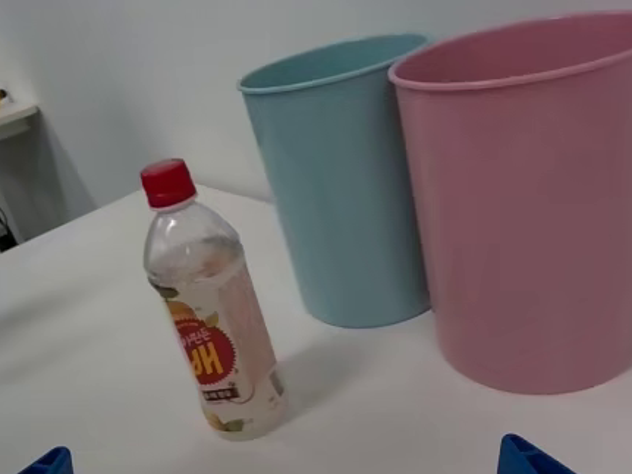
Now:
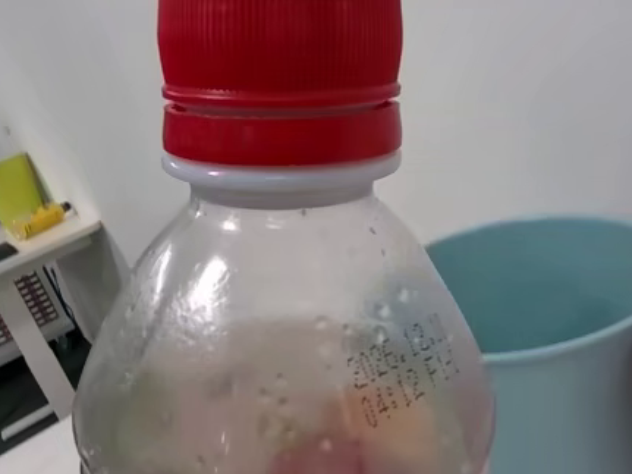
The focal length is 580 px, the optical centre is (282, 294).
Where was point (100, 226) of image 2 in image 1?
[36, 111]
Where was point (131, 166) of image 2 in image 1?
[69, 41]
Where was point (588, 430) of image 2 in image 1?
[364, 140]
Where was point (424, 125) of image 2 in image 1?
out of view
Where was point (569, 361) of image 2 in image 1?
[348, 87]
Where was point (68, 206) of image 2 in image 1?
[3, 93]
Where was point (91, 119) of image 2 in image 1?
out of view
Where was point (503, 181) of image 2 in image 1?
[353, 19]
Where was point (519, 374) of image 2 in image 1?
[320, 97]
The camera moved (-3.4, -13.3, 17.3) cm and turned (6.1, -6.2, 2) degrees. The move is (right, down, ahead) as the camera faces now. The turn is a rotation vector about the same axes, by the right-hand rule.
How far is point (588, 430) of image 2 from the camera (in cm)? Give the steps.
In image 1: (364, 140)
Lens distortion: small
Without the rotation = (364, 140) rotated by (-6.1, 6.2, -2) degrees = (422, 198)
Shift in y = 198 - 430 = -232 px
Pixels from centre = 198 - 294 = -96 px
Depth = (focal length * move down - pixels from centre * move ahead) / shift = (580 * (-13.3) - (-96) * 17.3) / (-232) = (-7714 - (-1660.8)) / (-232) = -6053.2 / (-232) = 26.1 cm
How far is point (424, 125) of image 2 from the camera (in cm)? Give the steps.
In image 1: out of view, so can't triangulate
Depth by eye ≈ 44.9 cm
